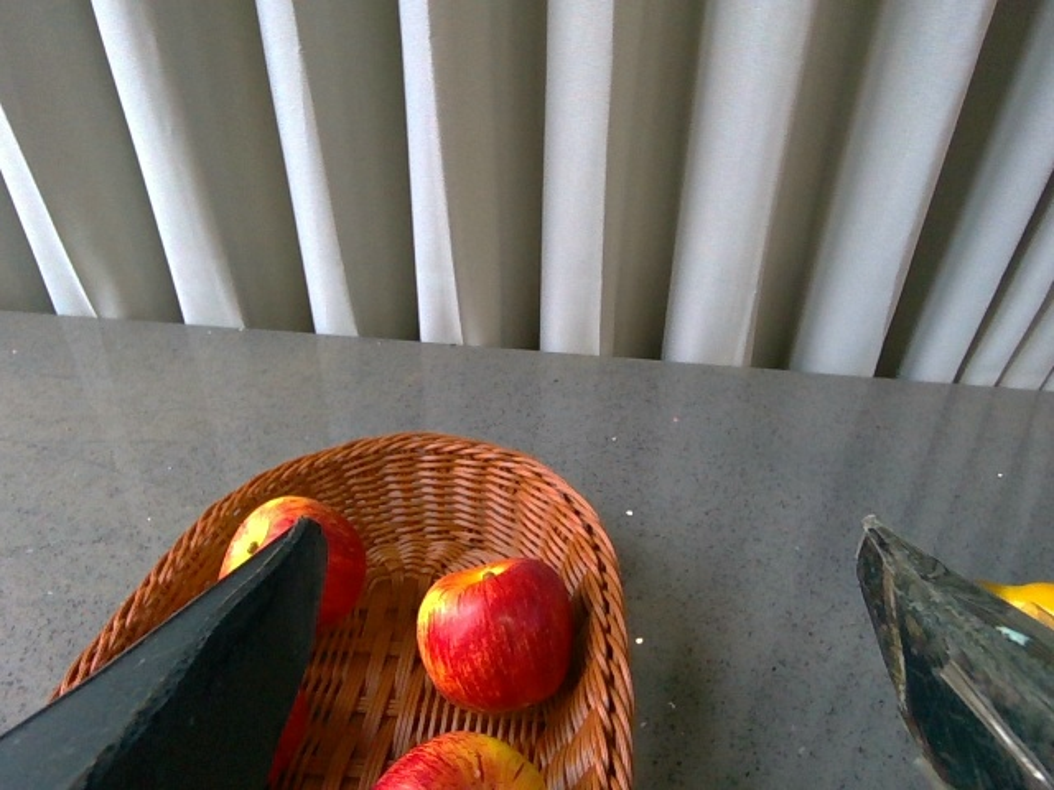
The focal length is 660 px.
> The apple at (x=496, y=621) doesn't move, so does the basket at (x=437, y=502) have to travel farther from the camera or closer to the camera to get to it?
Closer
> Image-space vertical direction needed to move the apple onto the basket at (x=437, y=502): up or down?
Up
> With the gripper fingers opening to 46 millimetres, is the apple too wide to fit between them?
Yes
